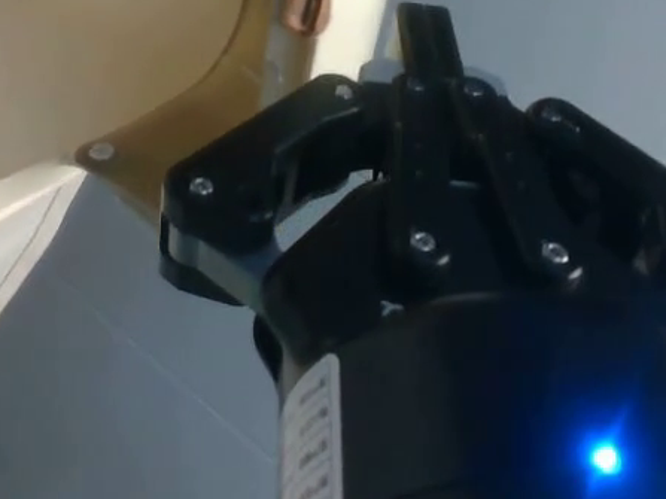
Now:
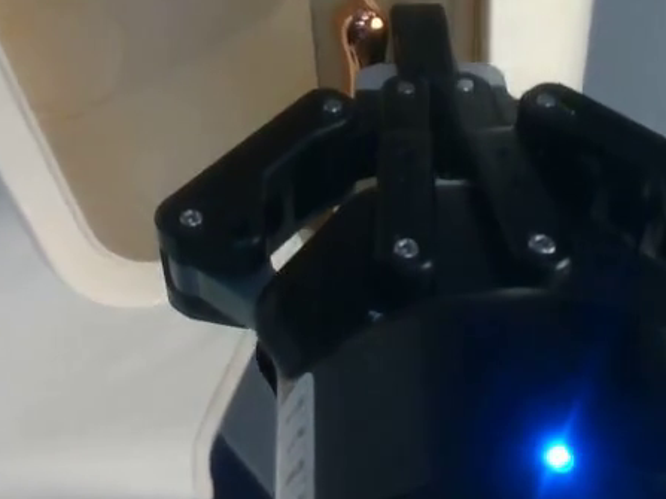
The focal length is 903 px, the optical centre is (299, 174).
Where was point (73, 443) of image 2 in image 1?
out of view
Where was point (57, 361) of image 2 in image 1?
out of view
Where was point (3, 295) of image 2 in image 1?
out of view
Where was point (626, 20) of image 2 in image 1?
hidden
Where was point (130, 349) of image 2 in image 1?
out of view
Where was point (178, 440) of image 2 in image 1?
out of view
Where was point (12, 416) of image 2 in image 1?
out of view
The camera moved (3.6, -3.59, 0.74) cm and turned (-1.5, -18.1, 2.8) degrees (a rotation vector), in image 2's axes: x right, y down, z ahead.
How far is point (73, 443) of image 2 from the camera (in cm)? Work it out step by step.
Match in image 1: out of view, so can't triangulate
Depth by eye ~ 64.9 cm
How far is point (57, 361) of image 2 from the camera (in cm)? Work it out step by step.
Match in image 1: out of view, so can't triangulate
Depth by eye ~ 59.8 cm
